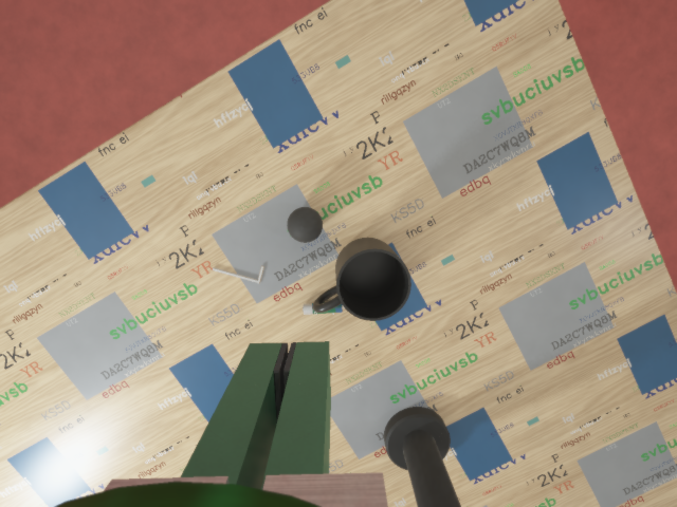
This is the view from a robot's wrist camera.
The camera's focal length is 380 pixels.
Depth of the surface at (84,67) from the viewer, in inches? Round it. Approximately 47 in
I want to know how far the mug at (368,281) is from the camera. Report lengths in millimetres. Approximately 490 mm
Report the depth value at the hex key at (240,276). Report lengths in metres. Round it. Approximately 0.48 m
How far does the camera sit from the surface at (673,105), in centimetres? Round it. Approximately 127 cm
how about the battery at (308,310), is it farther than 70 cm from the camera No
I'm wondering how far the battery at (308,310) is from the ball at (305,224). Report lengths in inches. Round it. Approximately 5 in
